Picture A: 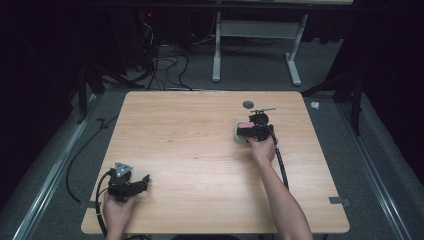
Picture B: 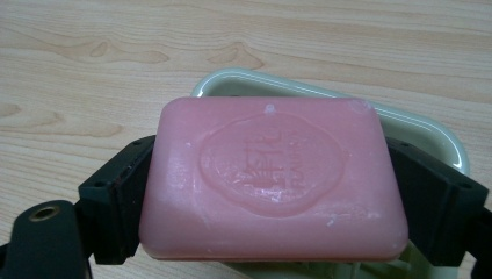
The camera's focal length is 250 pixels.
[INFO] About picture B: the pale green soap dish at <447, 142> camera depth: 4.0 in
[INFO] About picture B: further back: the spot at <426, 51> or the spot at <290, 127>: the spot at <426, 51>
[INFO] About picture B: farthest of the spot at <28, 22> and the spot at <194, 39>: the spot at <28, 22>
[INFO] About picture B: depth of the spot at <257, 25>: 7.0 in
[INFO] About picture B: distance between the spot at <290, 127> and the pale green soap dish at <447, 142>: 2.7 in
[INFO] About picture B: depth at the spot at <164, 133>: 3.3 in
